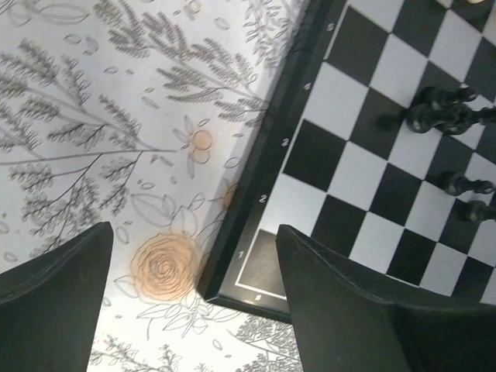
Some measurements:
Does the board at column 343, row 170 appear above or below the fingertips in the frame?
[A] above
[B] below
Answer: [A] above
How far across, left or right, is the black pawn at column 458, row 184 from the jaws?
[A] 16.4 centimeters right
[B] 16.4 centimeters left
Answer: [A] 16.4 centimeters right
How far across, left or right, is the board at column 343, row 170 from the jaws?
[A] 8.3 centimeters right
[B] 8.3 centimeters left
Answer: [A] 8.3 centimeters right
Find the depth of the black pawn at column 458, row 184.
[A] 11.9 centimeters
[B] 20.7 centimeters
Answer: [B] 20.7 centimeters
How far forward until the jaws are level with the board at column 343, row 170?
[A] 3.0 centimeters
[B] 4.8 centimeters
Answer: [B] 4.8 centimeters
